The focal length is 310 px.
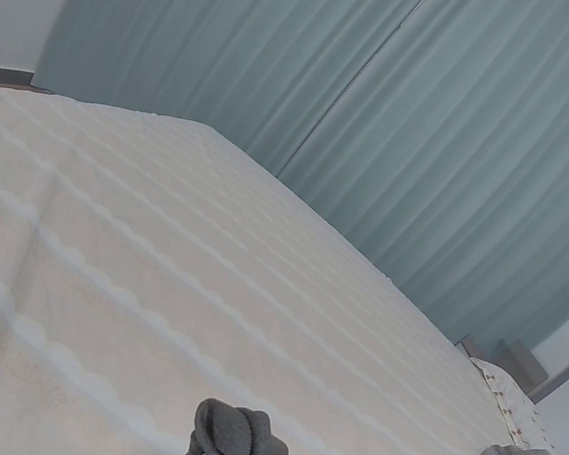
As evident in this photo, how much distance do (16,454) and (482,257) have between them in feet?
5.574

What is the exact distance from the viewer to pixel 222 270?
1.127 feet

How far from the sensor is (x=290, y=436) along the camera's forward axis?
0.206 metres

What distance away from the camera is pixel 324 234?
0.933 metres

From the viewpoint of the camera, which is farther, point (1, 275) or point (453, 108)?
point (453, 108)

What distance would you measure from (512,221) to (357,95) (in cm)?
91.4

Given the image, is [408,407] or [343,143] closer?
[408,407]

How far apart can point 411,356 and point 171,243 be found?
552 millimetres

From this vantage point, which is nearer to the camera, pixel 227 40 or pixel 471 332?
pixel 227 40

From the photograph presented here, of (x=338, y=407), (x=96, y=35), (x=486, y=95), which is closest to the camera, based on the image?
(x=338, y=407)

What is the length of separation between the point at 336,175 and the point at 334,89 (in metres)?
0.377

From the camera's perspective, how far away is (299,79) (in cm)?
133.6

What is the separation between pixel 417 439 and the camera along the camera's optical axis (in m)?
0.336

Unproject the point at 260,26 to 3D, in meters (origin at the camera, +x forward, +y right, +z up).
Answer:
(1.304, -0.079, 0.912)

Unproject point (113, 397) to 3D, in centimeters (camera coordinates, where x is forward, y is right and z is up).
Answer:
(13.9, -9.8, -9.5)

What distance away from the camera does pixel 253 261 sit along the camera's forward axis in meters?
0.420

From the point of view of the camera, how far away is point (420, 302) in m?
1.473

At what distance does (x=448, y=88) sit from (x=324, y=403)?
1.431m

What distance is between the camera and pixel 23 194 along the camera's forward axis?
0.216 metres

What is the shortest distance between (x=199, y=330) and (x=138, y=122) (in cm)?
55.5

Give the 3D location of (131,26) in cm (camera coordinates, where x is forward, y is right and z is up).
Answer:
(136.6, -72.8, 108.3)

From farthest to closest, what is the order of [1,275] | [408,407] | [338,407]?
[408,407]
[338,407]
[1,275]

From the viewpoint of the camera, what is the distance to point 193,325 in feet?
0.775
